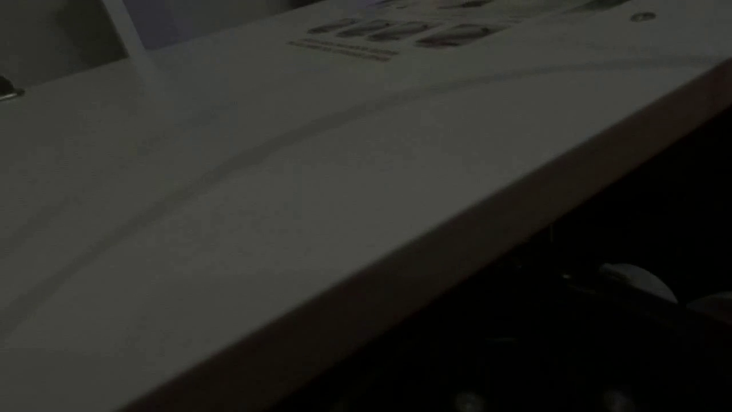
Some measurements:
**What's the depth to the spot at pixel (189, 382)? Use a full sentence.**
The distance from the camera to the spot at pixel (189, 382) is 73 millimeters.

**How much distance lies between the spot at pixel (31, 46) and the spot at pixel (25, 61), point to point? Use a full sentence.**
The real-world distance between the spot at pixel (31, 46) and the spot at pixel (25, 61) is approximately 21 millimeters.

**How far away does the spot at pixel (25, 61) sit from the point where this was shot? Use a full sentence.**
Measured from the camera, the spot at pixel (25, 61) is 537 millimeters away.

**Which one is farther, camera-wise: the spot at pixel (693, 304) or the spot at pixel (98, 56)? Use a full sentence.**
Measured from the camera, the farther of the spot at pixel (693, 304) and the spot at pixel (98, 56) is the spot at pixel (693, 304).

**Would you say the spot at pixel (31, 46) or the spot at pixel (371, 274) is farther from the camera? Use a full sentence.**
Looking at the spot at pixel (31, 46) and the spot at pixel (371, 274), the one further back is the spot at pixel (31, 46).

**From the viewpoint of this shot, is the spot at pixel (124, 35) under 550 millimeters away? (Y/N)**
Y.

